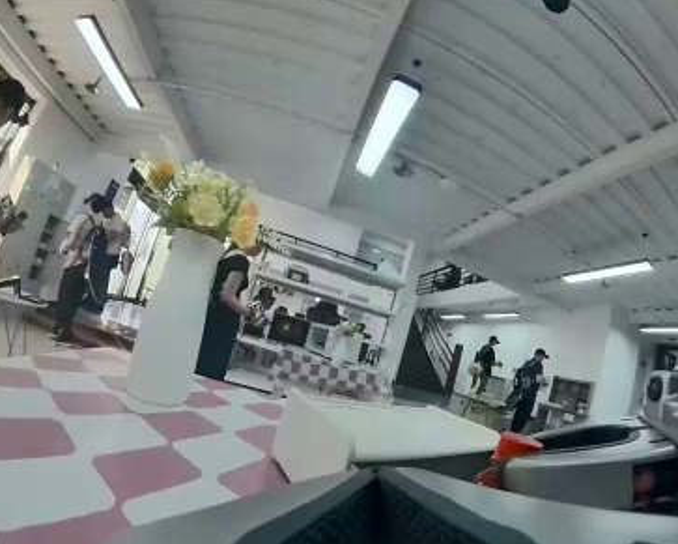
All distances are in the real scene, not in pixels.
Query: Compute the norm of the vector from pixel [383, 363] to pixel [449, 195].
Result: 2.4 m
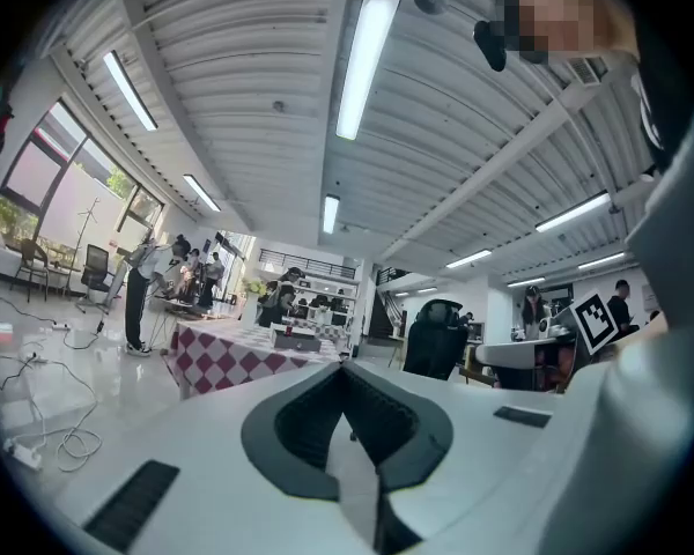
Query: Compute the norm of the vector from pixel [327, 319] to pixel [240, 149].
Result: 3.0 m
